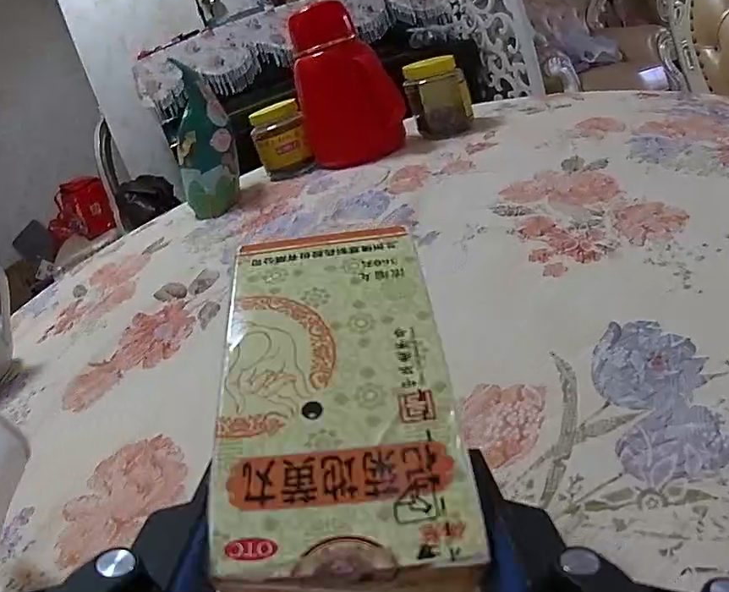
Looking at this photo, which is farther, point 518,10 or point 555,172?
point 518,10

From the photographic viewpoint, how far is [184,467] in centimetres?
26.9

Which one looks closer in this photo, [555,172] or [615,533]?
[615,533]

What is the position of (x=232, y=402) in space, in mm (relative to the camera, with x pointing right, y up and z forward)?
(-28, -23, 108)

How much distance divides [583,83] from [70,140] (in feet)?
10.801

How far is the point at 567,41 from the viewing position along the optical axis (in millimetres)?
2644

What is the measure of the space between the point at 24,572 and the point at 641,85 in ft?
9.254

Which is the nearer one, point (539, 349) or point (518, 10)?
point (539, 349)

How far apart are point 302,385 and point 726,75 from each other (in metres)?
1.256

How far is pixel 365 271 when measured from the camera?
0.439 ft

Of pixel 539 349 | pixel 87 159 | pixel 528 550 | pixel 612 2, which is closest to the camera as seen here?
pixel 528 550

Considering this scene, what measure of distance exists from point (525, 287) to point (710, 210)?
0.179 meters

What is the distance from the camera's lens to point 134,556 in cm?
7.2

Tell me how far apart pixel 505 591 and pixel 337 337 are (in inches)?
2.61

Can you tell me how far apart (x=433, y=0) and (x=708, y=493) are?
2746mm

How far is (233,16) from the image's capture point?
2.249m

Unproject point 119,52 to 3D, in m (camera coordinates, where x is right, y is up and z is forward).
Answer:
(-1.223, 1.259, 2.232)

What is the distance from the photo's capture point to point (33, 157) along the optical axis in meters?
3.121

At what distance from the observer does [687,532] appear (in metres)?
0.148

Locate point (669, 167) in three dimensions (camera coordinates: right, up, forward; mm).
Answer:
(289, 127, 424)

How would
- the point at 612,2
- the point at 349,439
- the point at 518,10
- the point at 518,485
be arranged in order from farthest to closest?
the point at 612,2, the point at 518,10, the point at 518,485, the point at 349,439

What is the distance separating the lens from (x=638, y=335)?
250 mm

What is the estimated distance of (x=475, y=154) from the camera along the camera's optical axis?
60.0 cm
